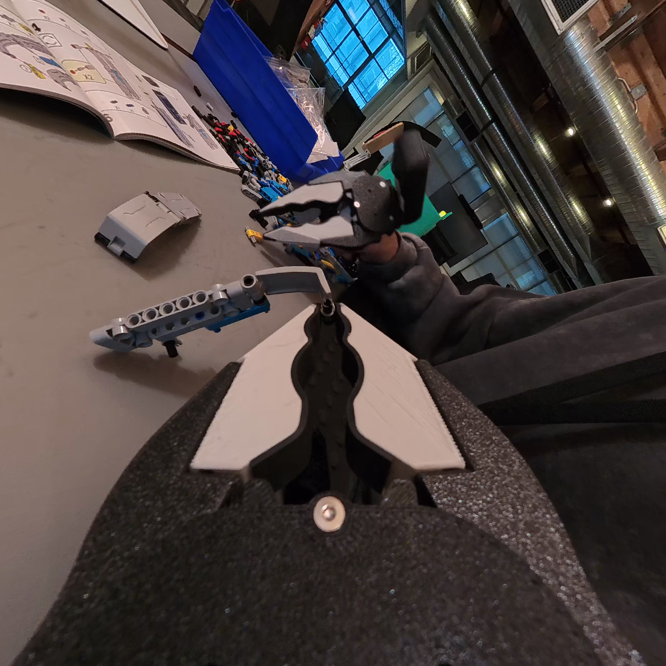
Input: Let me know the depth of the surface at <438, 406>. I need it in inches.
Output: Approx. 3.1 inches.
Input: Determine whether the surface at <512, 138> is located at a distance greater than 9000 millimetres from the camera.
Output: No.
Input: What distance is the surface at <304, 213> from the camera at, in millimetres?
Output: Approx. 347 millimetres.
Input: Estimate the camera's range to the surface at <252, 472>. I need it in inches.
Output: Approx. 2.5 inches.
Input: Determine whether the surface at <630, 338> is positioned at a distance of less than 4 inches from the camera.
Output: No.
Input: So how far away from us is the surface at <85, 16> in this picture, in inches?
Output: Approx. 11.9 inches.
